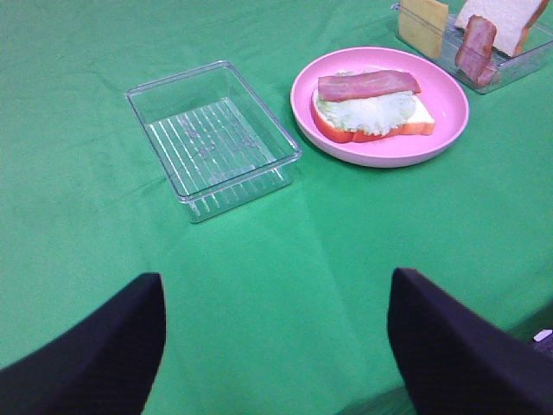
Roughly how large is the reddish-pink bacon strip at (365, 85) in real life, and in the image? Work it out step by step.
True span ≈ 12.5 cm
Endpoints: (318, 90), (416, 80)
Span in pixels = sqrt((416 - 318)^2 + (90 - 80)^2) = 99 px
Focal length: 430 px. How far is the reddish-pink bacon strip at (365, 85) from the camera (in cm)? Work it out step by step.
Distance from the camera = focal length * true span / span in pixels = 430 * 12.5 / 99 = 54.3 cm
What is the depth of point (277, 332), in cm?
36.5
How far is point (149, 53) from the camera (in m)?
0.642
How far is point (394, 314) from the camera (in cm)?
11.5
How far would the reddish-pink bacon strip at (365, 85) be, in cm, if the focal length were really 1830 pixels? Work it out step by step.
Distance from the camera = focal length * true span / span in pixels = 1830 * 12.5 / 99 = 231.1 cm
